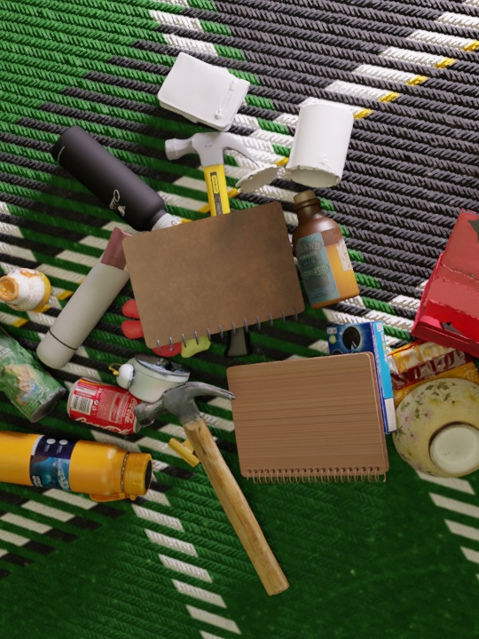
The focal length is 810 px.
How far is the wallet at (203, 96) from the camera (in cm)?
115.8
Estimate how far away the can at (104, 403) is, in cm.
118.0
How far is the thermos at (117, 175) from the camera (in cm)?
116.8
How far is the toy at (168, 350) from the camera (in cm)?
116.7
